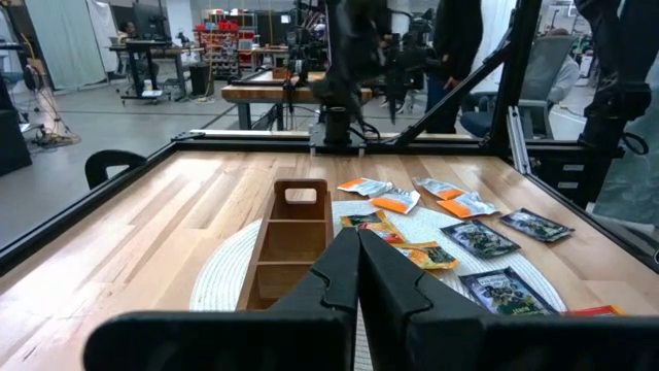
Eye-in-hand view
What's the fingertip-to-target distance if the target is the wooden box at column 296, row 233? Use cm. roughly 27.7 centimeters
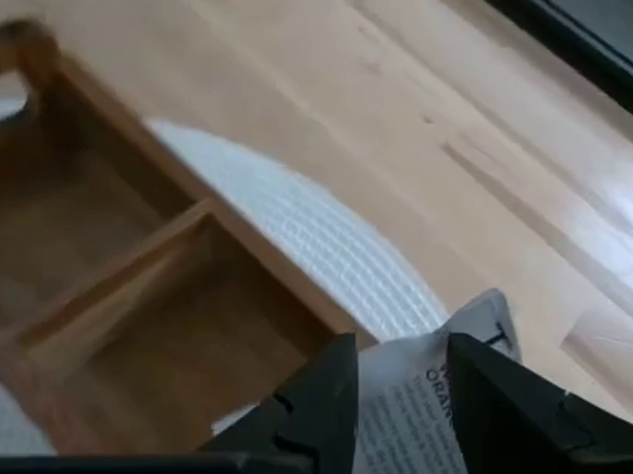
What's the fingertip-to-target distance if the target is the wooden box at column 132, row 307? Use cm. roughly 9.8 centimeters
